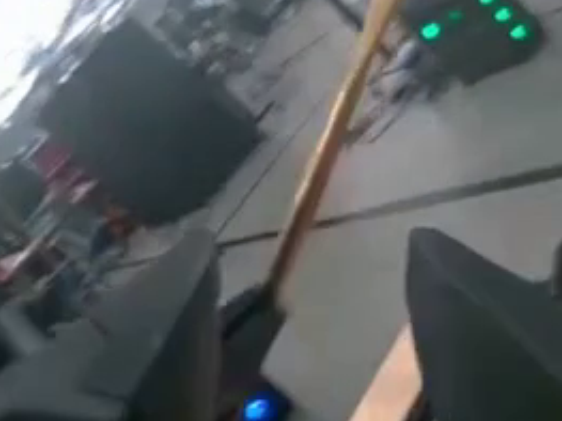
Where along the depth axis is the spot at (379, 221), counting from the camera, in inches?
Close to 132.0in.
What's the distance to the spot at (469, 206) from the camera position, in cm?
Depth: 291.6cm.
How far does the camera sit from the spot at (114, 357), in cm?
The camera is 6.5cm from the spot at (114, 357).
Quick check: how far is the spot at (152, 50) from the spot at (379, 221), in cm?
About 174.2cm.
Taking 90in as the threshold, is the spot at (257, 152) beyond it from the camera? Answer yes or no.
Yes.
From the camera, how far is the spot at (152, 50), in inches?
Around 159.9in.
